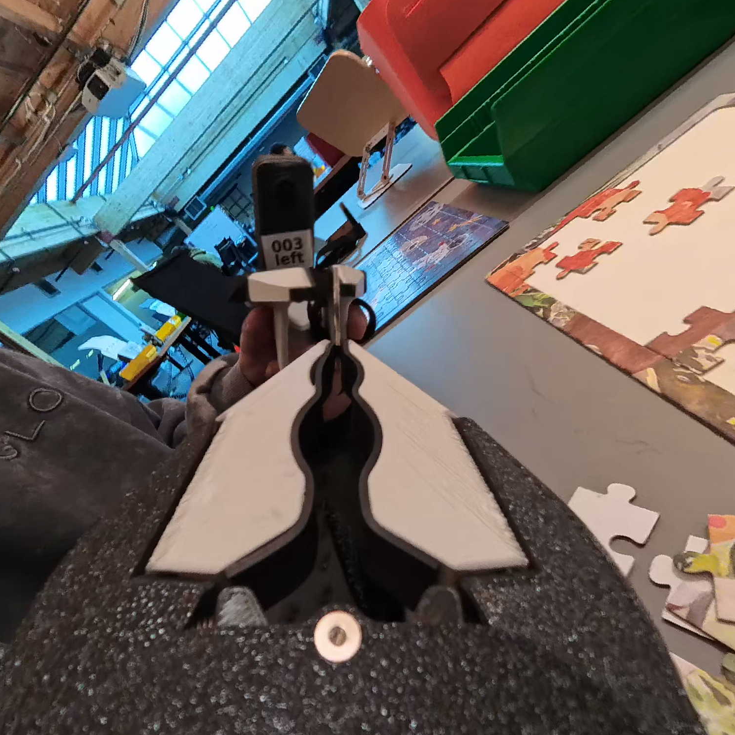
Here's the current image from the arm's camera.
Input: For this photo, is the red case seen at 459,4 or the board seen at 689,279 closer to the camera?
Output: The board is closer to the camera.
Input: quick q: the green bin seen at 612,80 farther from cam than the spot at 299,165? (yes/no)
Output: yes
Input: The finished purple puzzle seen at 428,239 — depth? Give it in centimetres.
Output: 55.9 centimetres.
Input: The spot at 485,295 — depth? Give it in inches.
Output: Close to 14.3 inches.
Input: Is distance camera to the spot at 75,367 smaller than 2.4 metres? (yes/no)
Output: no
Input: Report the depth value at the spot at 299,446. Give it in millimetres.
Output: The spot at 299,446 sits about 86 millimetres away.
